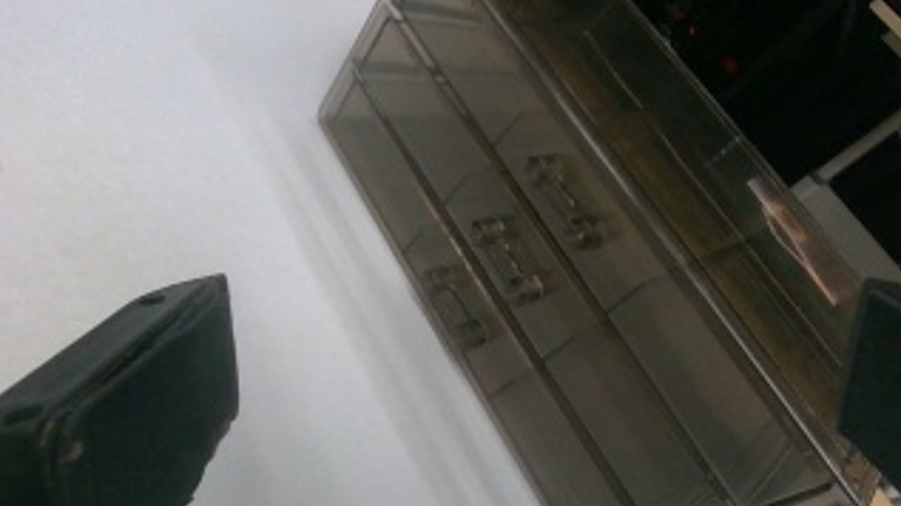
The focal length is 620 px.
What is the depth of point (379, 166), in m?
0.26
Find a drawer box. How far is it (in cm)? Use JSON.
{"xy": [638, 285], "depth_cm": 19.2}
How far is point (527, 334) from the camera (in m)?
0.22
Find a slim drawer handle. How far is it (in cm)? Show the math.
Location: (495, 237)
Edge pixels: (485, 221), (534, 301)
Span in pixels = √((534 - 485)² + (301 - 221)²) = 94 px
True span ≈ 3.5 cm
Distance from the camera = focal length × true span / span in pixels = 620 × 3.5 / 94 = 23.1 cm
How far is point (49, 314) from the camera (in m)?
0.18
